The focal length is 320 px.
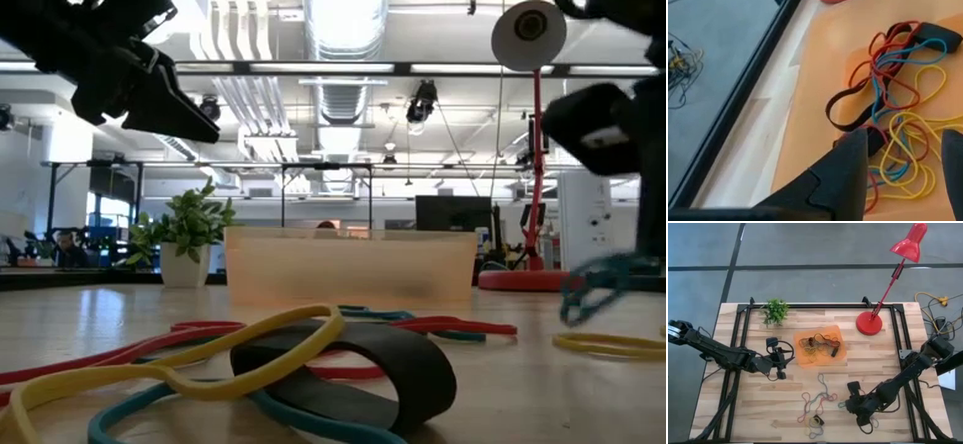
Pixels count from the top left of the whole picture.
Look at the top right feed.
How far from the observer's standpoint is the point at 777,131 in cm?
41.4

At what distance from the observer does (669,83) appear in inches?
121.24

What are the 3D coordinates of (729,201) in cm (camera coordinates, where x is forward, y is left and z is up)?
(39.4, 9.4, -10.2)

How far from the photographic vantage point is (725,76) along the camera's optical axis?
2579mm

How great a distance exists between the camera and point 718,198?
40.7cm

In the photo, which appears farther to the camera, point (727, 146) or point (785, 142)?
point (727, 146)

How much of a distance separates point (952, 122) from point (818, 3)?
0.354 m

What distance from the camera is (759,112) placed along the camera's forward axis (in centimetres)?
46.1

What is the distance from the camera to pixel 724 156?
0.451 meters

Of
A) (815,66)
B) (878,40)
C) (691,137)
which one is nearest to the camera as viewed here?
(878,40)

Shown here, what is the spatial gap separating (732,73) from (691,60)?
2.515 feet

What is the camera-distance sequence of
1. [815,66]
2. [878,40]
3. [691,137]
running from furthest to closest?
[691,137] → [815,66] → [878,40]

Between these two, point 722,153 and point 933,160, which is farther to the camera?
point 722,153

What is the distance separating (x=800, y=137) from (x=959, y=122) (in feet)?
0.599

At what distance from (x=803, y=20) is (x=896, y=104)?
0.286m

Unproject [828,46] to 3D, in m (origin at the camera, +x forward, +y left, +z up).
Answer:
(0.447, -0.019, 0.090)

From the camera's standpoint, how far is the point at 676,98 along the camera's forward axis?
2.830 meters

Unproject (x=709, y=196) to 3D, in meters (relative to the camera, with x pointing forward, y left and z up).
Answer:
(0.420, 0.123, -0.102)

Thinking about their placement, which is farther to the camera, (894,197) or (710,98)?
(710,98)

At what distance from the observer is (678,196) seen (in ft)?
1.397

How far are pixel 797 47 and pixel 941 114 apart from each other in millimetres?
280

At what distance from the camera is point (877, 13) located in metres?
0.424
